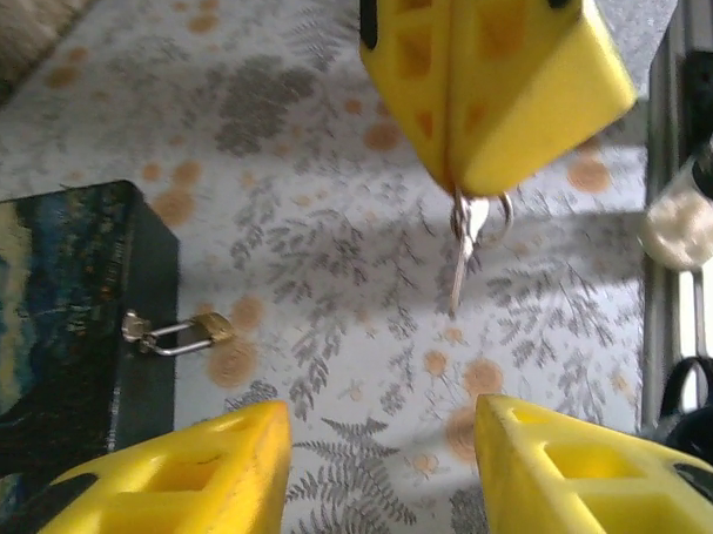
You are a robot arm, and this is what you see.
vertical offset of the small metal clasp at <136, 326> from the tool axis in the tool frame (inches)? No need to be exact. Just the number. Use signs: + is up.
-4
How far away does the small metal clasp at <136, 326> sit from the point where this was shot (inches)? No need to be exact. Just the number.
12
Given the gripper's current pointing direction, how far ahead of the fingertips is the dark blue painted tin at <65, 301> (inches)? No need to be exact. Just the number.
8
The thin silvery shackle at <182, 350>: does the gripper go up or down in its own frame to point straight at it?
down
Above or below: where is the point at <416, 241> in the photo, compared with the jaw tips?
above
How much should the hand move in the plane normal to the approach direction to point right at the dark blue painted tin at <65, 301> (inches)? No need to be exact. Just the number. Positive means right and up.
(-8, -4)
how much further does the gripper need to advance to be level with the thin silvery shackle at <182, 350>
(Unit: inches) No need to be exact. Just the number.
8
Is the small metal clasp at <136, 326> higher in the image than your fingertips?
yes
